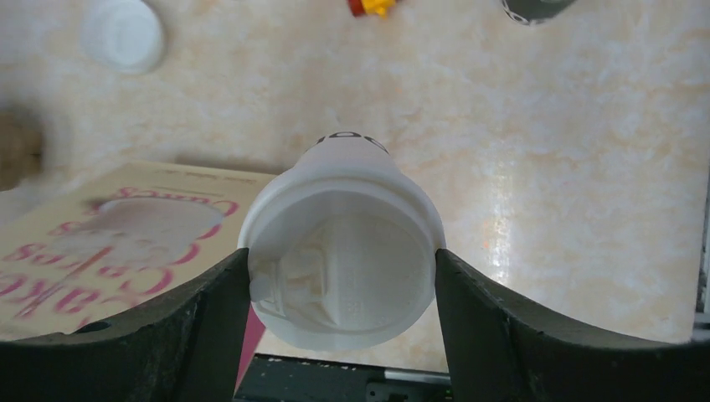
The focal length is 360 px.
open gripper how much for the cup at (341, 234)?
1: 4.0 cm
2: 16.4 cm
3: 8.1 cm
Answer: 3
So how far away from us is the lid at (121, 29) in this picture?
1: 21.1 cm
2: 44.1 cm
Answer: 2
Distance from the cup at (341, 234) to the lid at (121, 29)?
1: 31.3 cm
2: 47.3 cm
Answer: 2
